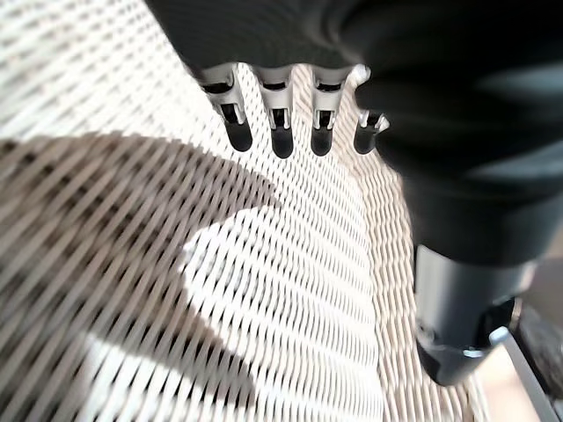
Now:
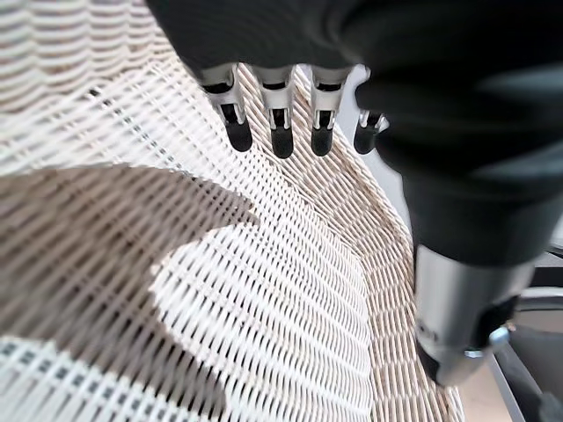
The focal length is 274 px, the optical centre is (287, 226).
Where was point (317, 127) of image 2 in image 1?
on the gripper
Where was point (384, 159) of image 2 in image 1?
on the gripper
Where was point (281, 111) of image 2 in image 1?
on the gripper
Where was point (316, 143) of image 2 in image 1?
on the gripper
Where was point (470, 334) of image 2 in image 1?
on the gripper
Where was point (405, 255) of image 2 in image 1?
hidden
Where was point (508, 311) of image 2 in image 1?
on the gripper
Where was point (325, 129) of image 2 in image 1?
on the gripper
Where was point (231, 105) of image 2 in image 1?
on the gripper
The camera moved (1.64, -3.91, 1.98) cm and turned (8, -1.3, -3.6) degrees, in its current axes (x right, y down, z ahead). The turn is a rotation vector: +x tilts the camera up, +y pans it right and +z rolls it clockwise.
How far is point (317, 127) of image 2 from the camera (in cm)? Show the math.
In image 1: it moves with the camera, so can't triangulate
Depth by eye ≈ 14.7 cm
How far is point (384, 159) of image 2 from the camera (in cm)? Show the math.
In image 1: it moves with the camera, so can't triangulate
Depth by eye ≈ 6.5 cm
